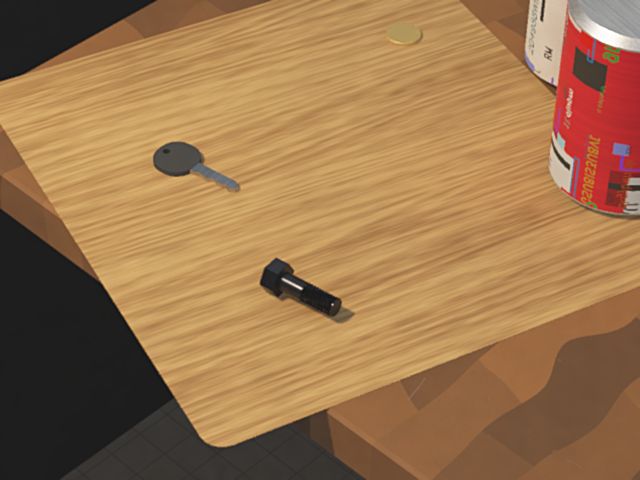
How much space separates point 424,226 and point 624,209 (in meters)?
0.101

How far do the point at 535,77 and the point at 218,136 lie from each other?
0.181 m

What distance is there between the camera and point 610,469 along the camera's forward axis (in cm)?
81.8

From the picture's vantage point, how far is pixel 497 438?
0.831m

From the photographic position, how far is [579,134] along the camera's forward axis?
0.916 m

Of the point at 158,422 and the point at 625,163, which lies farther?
the point at 158,422

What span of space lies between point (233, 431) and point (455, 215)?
18.2 cm

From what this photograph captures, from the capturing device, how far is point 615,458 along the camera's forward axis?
0.823 metres

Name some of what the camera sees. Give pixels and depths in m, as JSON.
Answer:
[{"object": "key", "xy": [187, 164], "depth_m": 0.963}]

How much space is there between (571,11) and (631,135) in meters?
0.067

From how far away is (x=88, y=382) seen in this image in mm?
1793

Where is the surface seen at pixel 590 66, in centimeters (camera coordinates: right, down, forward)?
(12.9, -8.3, 88.7)

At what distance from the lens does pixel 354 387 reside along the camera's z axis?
85.3 cm

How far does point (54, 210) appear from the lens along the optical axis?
3.092ft

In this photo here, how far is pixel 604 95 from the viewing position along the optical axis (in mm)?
891

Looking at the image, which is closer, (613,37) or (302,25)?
(613,37)

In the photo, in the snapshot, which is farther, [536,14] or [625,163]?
[536,14]

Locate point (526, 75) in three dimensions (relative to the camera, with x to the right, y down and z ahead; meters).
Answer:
(0.114, -0.091, 1.027)
